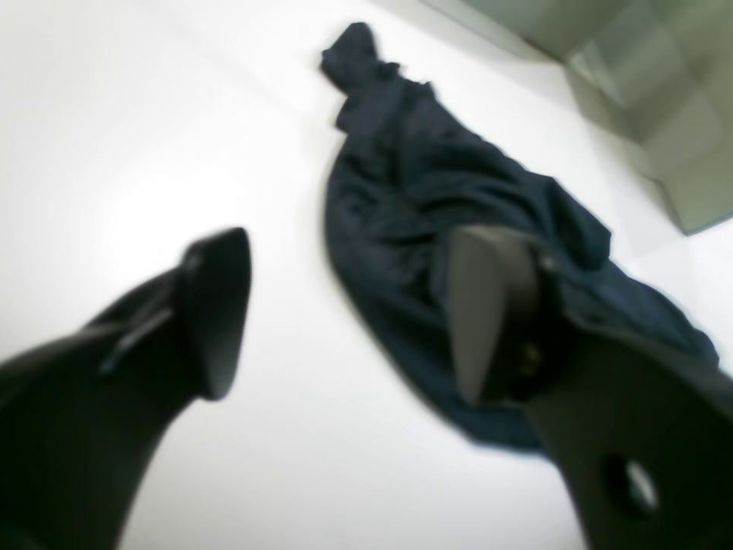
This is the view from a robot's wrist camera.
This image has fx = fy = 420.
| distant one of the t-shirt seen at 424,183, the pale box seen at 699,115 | The pale box |
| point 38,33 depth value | 26.4 cm |
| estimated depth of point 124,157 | 25.3 cm |
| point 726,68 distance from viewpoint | 60.8 cm |
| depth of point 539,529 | 27.9 cm |
